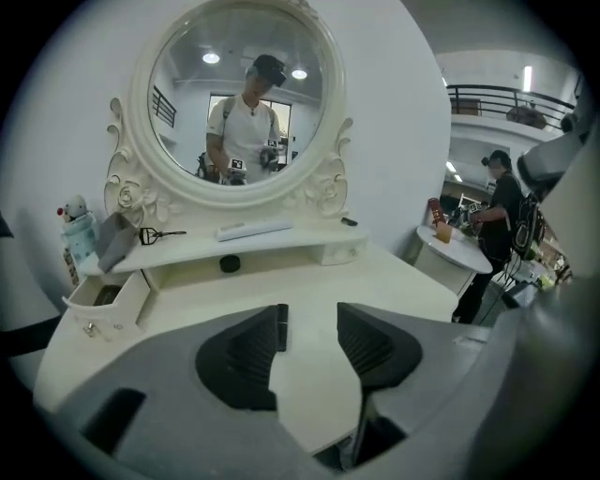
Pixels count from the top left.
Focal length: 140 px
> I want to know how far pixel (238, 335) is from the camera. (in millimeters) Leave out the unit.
57
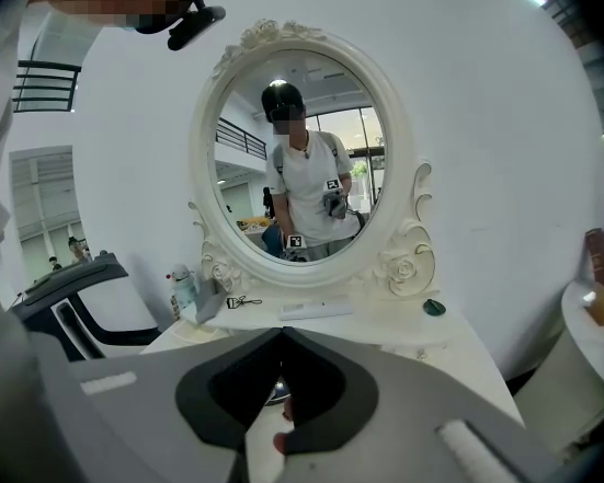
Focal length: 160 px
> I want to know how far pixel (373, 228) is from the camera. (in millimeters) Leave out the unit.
361
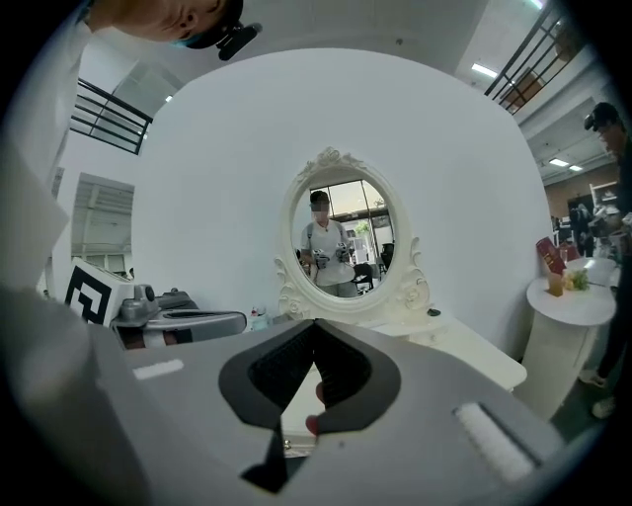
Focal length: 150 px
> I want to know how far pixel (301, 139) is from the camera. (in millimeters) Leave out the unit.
633
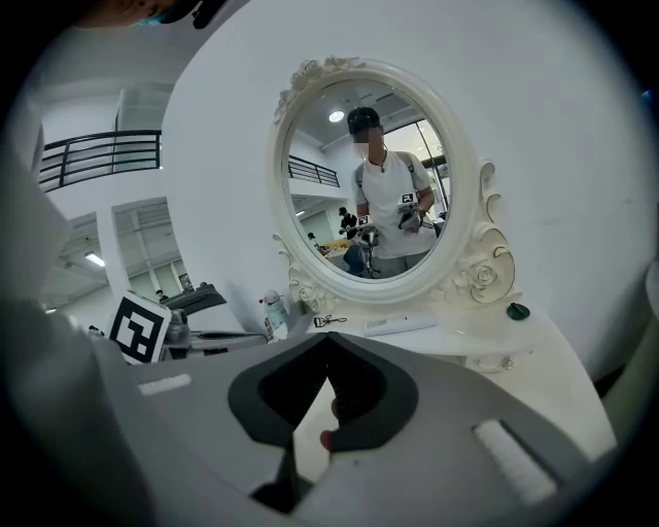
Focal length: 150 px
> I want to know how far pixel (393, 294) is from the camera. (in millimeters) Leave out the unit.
372
